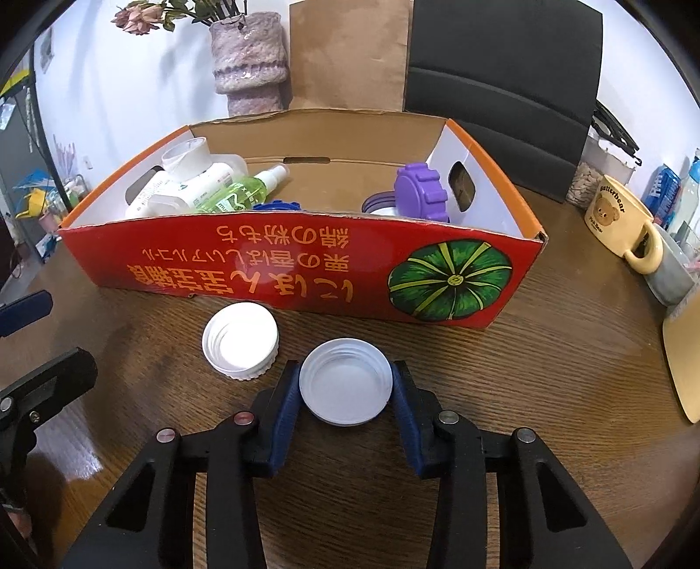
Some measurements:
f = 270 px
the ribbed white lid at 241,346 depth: 122 mm
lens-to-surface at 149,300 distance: 158 mm
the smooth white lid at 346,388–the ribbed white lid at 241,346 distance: 54 mm
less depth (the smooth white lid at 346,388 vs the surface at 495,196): the smooth white lid at 346,388
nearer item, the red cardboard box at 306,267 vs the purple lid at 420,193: the red cardboard box
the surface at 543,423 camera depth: 106 mm
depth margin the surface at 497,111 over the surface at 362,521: 152 mm
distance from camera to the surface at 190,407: 114 mm
